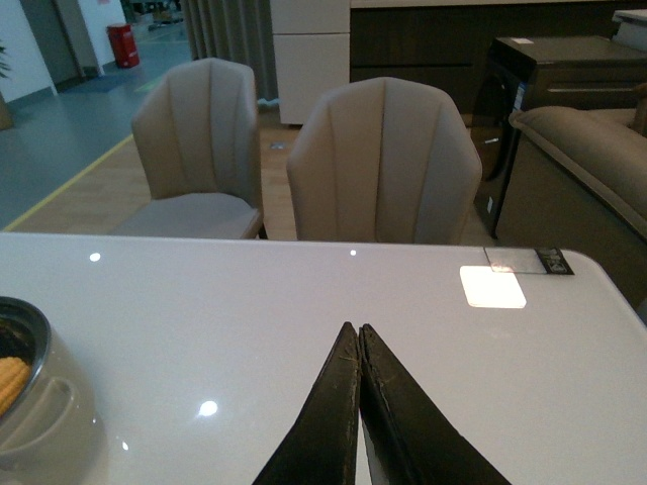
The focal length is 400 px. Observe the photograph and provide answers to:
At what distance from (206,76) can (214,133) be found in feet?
0.544

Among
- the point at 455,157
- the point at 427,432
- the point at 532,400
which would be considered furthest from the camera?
the point at 455,157

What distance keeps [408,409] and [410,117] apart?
97.5 centimetres

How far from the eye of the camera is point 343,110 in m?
0.961

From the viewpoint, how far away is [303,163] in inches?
37.28

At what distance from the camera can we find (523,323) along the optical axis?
0.616m

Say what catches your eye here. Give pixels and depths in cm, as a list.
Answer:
- pot (45, 418): 35.9 cm

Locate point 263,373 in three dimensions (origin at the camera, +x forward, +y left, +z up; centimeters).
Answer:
(54.3, 8.2, -17.0)

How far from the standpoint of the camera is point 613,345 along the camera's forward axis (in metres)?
0.582

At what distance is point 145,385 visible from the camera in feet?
1.713

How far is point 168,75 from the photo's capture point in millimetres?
1198

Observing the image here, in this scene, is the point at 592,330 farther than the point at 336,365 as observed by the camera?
Yes

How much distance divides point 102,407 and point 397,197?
760 mm

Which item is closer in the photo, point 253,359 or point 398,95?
point 253,359

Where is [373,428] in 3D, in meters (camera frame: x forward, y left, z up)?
(0.081, -0.010, -0.037)

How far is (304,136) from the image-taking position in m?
0.951

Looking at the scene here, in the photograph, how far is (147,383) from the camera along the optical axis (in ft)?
1.724

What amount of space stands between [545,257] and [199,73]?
3.390 ft
